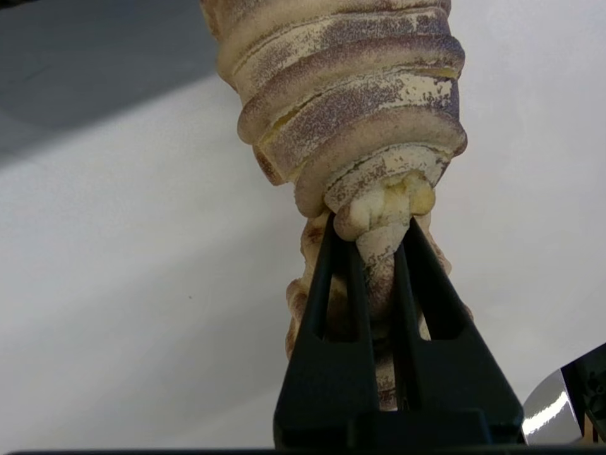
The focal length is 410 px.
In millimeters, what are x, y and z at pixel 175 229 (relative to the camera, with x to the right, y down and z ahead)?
(-57, 1, 190)

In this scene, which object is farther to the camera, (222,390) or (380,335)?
(222,390)

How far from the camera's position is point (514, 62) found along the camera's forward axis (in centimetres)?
20.0

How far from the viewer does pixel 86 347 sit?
0.625 ft

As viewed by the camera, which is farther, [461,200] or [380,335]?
[461,200]

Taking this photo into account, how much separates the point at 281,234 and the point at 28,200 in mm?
108

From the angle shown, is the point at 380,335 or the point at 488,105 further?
the point at 488,105

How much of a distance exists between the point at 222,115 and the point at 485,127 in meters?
0.130

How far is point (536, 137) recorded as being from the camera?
0.670 feet

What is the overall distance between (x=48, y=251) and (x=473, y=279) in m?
0.201

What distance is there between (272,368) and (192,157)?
0.106 metres

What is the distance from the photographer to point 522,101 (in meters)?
0.202

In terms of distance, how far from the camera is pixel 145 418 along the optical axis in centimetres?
19.6

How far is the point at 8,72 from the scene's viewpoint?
17.8cm

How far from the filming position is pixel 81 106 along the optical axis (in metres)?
0.182

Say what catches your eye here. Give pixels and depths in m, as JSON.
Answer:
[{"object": "long bread", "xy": [350, 107], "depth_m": 0.092}]

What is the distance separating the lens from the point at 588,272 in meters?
0.214

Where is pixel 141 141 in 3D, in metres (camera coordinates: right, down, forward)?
(-0.070, -0.038, 0.185)
